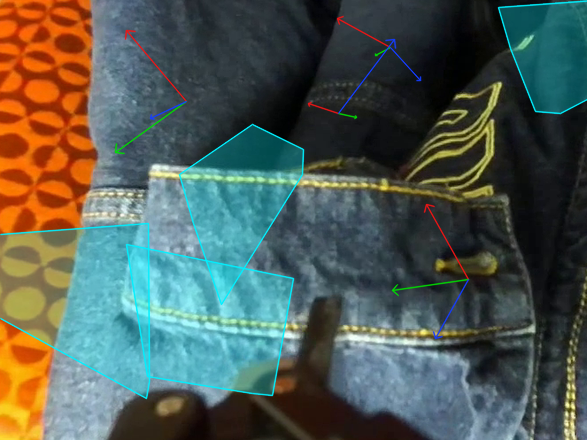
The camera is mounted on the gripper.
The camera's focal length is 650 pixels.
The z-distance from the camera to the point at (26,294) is 0.258 meters.
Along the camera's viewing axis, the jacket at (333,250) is 0.179 meters out.
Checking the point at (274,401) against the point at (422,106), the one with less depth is the point at (274,401).
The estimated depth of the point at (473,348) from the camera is 0.177 meters.
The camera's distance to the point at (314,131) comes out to 0.274 meters.
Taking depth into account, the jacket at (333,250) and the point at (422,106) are 0.124 meters apart.
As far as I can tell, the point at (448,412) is 0.183 meters from the camera.
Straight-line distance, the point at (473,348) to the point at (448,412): 0.021 meters.
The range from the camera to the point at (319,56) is 0.309 meters.
